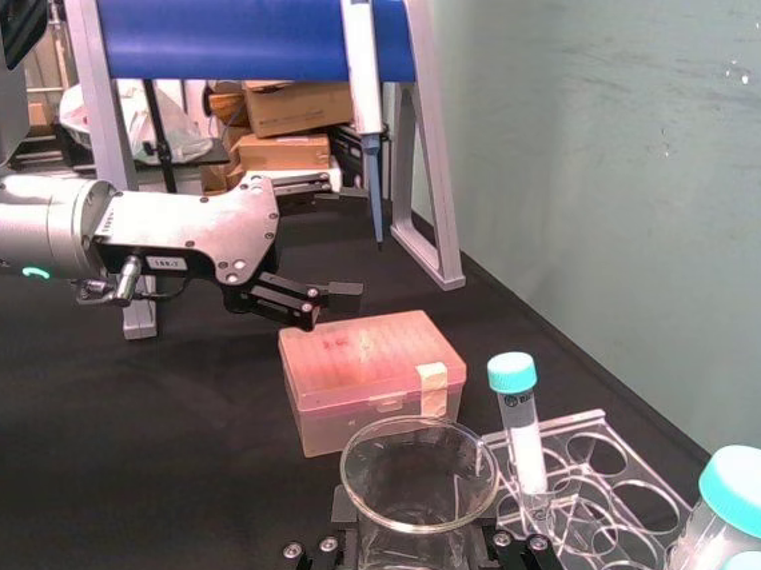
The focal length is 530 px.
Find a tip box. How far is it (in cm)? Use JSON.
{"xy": [371, 379], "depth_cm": 34.0}
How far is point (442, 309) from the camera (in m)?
0.527
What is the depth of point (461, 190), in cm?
135.5
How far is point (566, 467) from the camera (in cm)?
29.1
